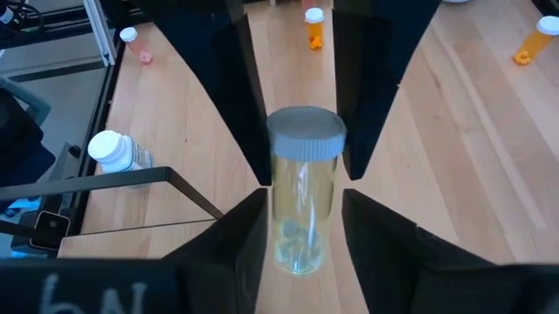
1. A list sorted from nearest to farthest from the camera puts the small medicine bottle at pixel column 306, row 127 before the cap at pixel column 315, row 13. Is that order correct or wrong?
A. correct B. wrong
A.
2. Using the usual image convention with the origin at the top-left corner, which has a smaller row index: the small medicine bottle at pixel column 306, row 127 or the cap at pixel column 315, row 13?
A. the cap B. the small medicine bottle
A.
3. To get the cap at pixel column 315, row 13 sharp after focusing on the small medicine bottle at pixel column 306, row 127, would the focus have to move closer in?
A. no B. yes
A.
